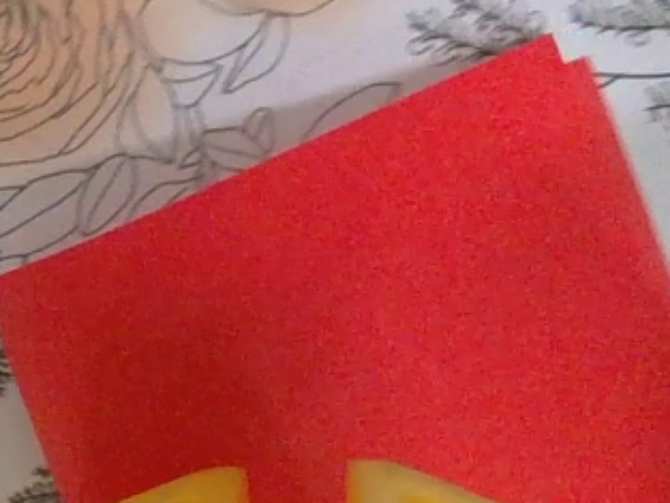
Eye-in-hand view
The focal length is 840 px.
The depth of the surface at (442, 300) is 119 millimetres.
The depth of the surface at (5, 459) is 96 millimetres.
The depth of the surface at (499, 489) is 120 millimetres.
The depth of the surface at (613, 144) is 134 millimetres.
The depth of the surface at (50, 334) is 97 millimetres.
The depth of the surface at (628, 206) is 134 millimetres.
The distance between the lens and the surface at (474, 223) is 122 millimetres.
